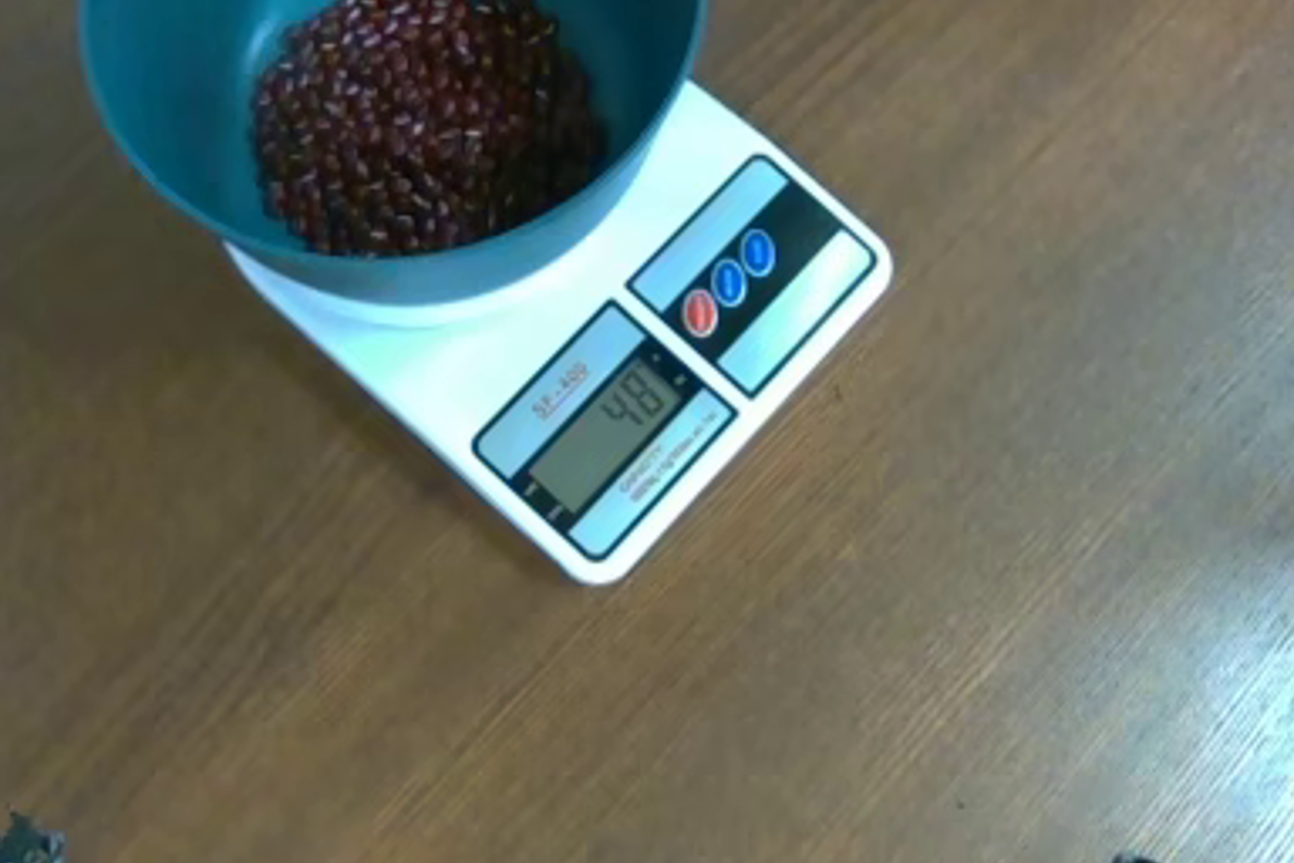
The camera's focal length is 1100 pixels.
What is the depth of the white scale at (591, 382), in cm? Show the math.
Physical size: about 15.2 cm
Edge pixels: (413, 429), (714, 101)
Size in pixels = sqrt((714 - 413)^2 + (429 - 101)^2) = 445 px
Distance = focal length * physical size / size in pixels = 1100 * 15.2 / 445 = 37.6 cm
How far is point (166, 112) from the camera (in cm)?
31.5
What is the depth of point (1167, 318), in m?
0.38
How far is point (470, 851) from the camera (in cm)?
33.4
